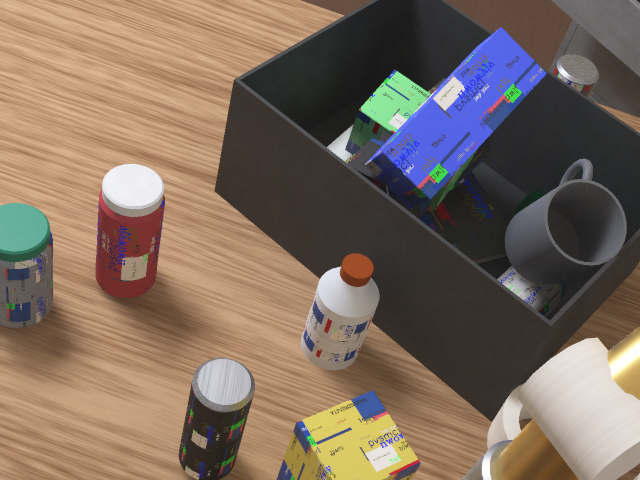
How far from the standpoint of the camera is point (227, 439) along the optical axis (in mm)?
904

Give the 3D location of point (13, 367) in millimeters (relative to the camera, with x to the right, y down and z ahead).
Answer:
(-292, 121, 1000)

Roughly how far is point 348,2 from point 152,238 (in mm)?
1606

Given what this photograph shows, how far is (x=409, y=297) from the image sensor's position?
1052mm

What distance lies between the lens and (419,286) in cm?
103.3

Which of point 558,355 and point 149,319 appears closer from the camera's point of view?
point 558,355

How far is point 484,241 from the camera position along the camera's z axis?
1.201m

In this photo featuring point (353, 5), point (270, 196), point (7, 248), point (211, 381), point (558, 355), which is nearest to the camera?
point (558, 355)

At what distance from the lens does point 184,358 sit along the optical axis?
1043mm

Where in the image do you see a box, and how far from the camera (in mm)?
(456,119), 1042 mm

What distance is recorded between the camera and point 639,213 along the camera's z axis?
3.885ft

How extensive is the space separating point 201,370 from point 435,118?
35.0 centimetres

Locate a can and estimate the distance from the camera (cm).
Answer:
(215, 418), 87.3 cm

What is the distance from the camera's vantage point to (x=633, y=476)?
1.056 metres

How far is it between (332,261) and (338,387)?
0.447 ft

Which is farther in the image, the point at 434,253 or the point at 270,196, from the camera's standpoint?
the point at 270,196

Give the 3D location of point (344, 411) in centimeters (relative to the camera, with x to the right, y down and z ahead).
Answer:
(1.9, 13.3, 81.4)

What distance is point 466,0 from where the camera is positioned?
2.596 metres

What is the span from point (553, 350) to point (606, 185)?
219mm
